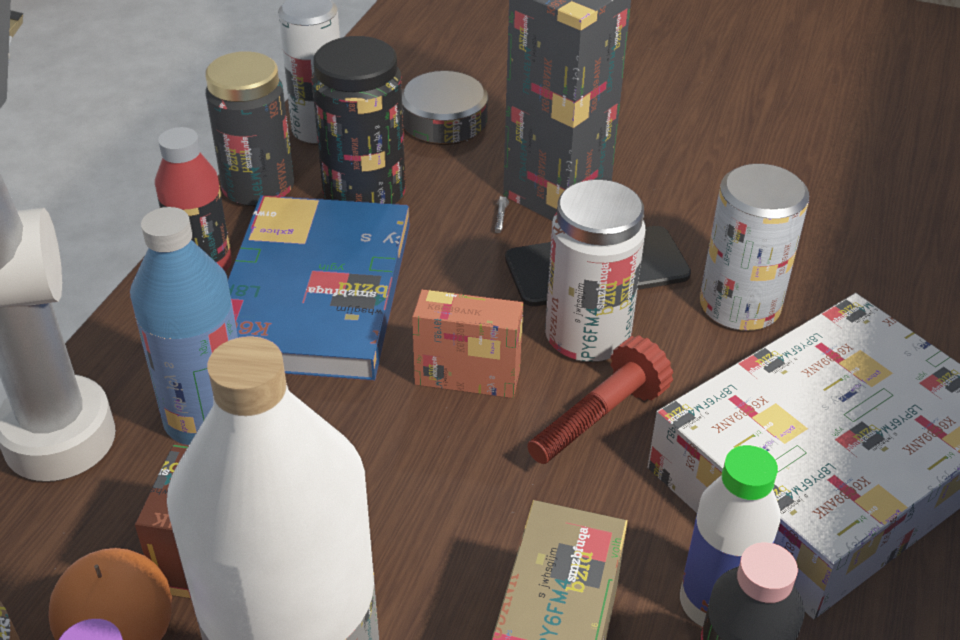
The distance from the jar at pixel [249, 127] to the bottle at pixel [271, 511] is 571 mm.
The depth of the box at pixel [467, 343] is 858 mm.
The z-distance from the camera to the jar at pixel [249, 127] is 996 mm.
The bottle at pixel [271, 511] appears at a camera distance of 491 mm.
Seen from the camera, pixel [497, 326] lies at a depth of 842 mm.
